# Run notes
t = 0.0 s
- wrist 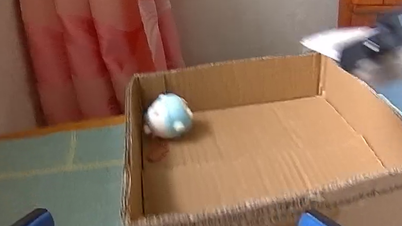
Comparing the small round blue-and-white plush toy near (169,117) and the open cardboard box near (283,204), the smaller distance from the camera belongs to the open cardboard box.
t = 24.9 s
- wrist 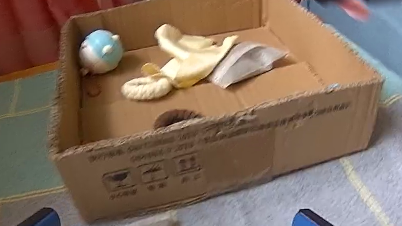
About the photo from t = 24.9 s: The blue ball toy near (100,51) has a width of 0.05 m.
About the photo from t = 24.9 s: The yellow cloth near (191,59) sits 0.39 m from the camera.
